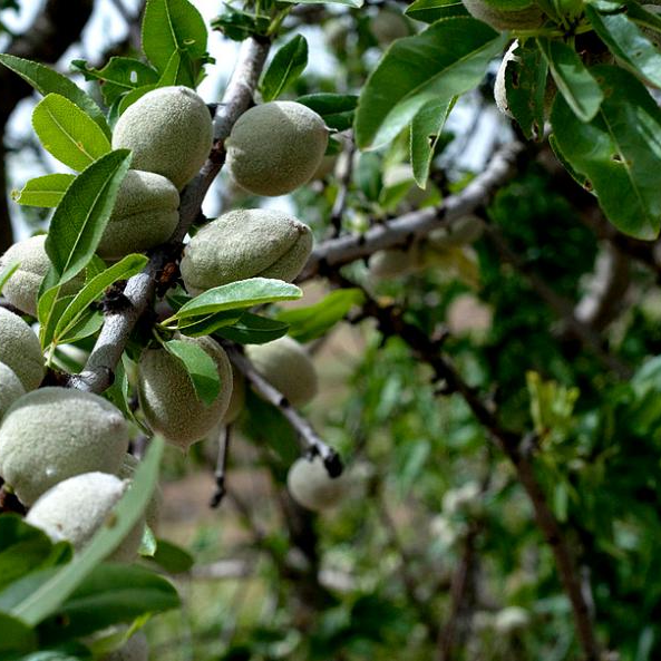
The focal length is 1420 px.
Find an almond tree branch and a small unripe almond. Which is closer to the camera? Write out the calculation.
Almond tree branch: at (503, 440), depth ~ 53.9 cm
Small unripe almond: at (58, 439), depth ~ 29.0 cm
Comparison: 29.0 < 53.9
Closer: small unripe almond
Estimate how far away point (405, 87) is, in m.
0.314
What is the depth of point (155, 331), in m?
0.345
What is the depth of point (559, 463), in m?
0.558
